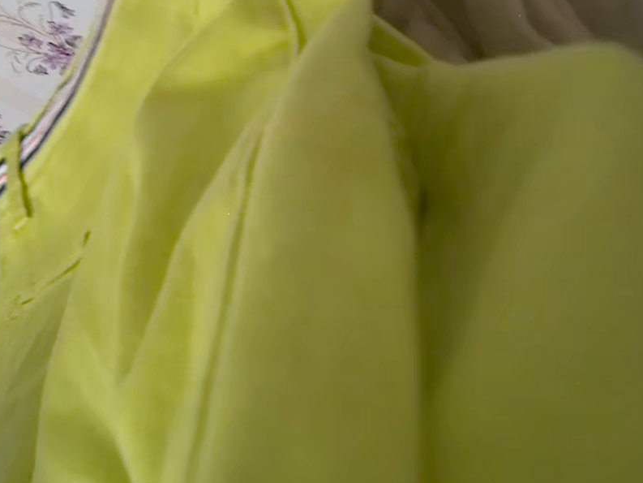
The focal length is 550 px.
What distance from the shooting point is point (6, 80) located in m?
0.558

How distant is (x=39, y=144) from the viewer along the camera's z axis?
223 millimetres

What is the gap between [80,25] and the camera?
504 millimetres

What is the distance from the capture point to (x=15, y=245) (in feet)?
0.721
